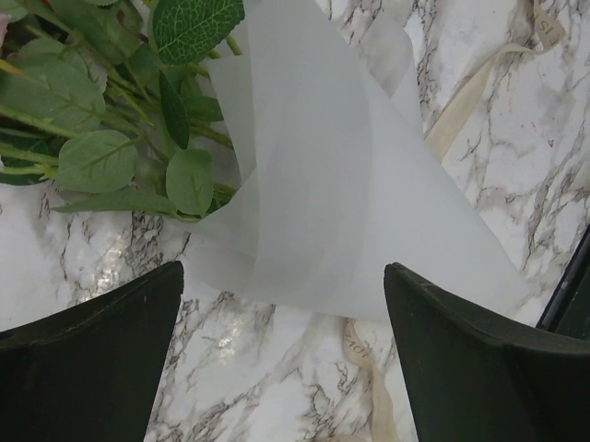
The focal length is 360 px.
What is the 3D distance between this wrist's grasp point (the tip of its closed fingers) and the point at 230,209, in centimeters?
5.5

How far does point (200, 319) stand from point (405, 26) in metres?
0.27

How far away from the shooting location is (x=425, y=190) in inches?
9.24

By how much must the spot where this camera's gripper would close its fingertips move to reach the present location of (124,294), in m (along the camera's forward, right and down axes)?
(-0.042, -0.045, 0.002)

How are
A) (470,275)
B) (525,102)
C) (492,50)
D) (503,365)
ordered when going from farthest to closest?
(525,102), (492,50), (470,275), (503,365)

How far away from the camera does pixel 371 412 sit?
1.088ft

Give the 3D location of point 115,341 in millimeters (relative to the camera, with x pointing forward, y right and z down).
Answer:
(96, -49, 31)

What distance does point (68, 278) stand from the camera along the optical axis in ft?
0.73

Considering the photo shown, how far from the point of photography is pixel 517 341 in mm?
69

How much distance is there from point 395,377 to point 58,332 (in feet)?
1.04

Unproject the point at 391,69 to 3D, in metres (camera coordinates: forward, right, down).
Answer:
(0.273, 0.071, -0.119)

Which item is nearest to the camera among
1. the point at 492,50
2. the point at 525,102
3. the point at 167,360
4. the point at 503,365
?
the point at 503,365

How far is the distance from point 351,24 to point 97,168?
19.6cm

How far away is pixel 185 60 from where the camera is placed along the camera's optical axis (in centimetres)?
16.5

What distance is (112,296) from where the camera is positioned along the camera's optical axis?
4.15 inches

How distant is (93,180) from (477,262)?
263mm

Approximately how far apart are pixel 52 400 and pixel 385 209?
0.19 meters

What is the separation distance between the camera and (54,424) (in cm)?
7.3

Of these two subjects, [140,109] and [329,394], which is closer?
[140,109]

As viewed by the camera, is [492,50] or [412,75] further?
[492,50]

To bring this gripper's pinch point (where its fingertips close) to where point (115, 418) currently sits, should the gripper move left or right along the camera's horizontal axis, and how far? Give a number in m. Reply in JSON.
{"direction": "left", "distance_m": 0.042}

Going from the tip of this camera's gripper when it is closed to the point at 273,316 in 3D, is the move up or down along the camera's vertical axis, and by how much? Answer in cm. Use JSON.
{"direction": "down", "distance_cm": 5.1}

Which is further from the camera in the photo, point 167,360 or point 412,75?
point 412,75

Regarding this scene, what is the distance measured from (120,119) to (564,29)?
0.38 meters

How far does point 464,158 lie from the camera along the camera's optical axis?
31.2 centimetres

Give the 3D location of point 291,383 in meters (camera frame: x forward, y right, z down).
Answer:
(0.295, -0.005, 0.130)

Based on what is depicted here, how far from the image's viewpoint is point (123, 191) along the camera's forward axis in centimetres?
18.2
